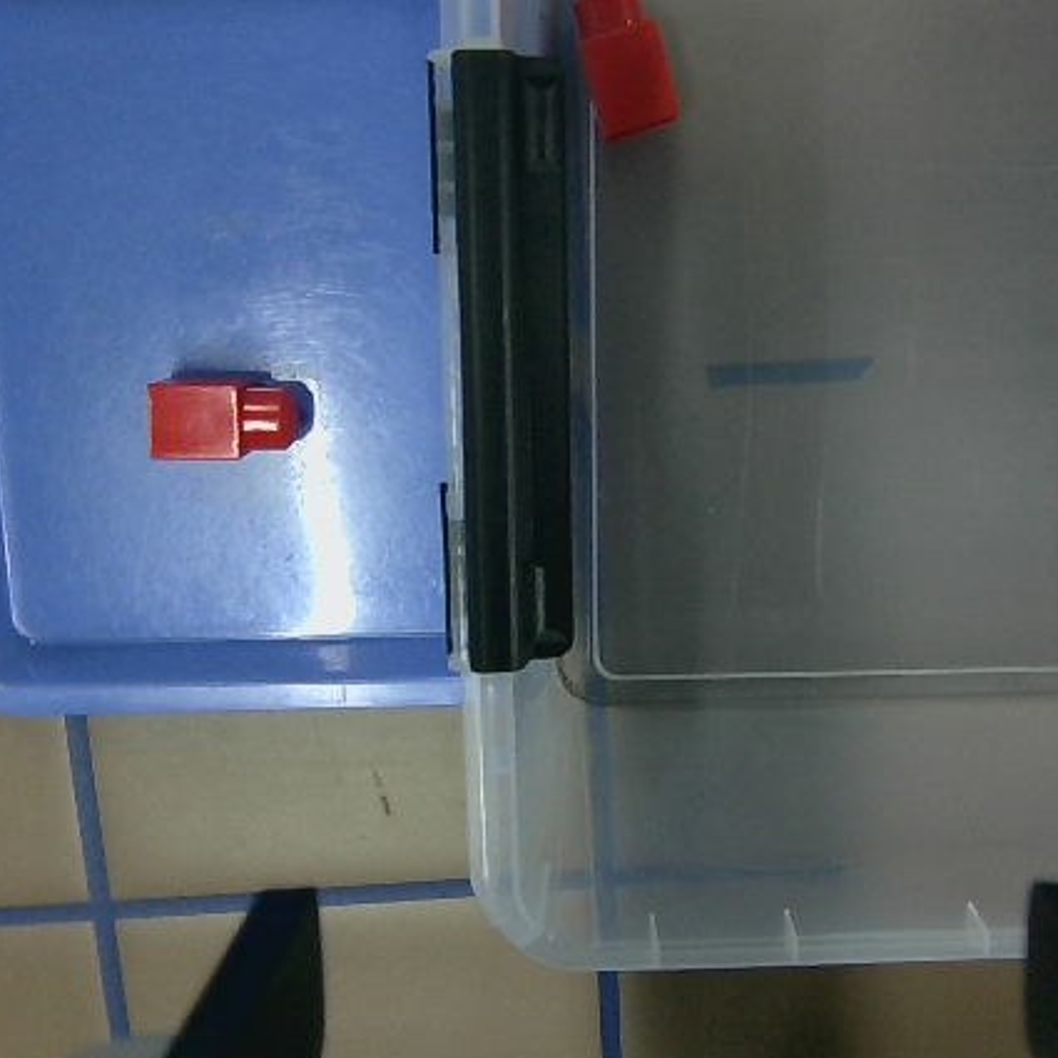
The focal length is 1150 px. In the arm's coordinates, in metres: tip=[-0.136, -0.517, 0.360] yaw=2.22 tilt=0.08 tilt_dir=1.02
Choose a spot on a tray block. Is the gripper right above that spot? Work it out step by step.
Tray block: pixel (217, 416)
Where the gripper would land: (595, 466)
Error right in the picture ≈ -0.157 m
Error up in the picture ≈ 0.028 m
Picture right, in the arm's axes = (cos(yaw), sin(yaw)) = (cos(2.22), sin(2.22)) = (-0.605, 0.797)
Picture up, in the arm's axes = (-sin(yaw), cos(yaw)) = (-0.797, -0.605)
Move = error right × picture right + error up × picture up = -0.157 × (-0.605, 0.797) + 0.028 × (-0.797, -0.605) = (0.073, -0.142) m
Target = tip + move = (-0.136, -0.517) + (0.073, -0.142) = (-0.063, -0.659) m
Distance to move = √(0.073² + (-0.142)²) = 0.160 m
Lined up (within 0.02 m)? 0.160 ≥ 0.02, so no
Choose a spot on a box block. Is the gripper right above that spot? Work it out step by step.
Box block: pixel (628, 53)
Where the gripper would land: (595, 466)
Error right in the picture ≈ 0.013 m
Error up in the picture ≈ 0.170 m
Picture right, in the arm's axes = (cos(yaw), sin(yaw)) = (cos(2.22), sin(2.22)) = (-0.605, 0.797)
Picture up, in the arm's axes = (-sin(yaw), cos(yaw)) = (-0.797, -0.605)
Move = error right × picture right + error up × picture up = 0.013 × (-0.605, 0.797) + 0.170 × (-0.797, -0.605) = (-0.143, -0.092) m
Target = tip + move = (-0.136, -0.517) + (-0.143, -0.092) = (-0.279, -0.609) m
Distance to move = √((-0.143)² + (-0.092)²) = 0.170 m
Lined up (within 0.02 m)? 0.170 ≥ 0.02, so no
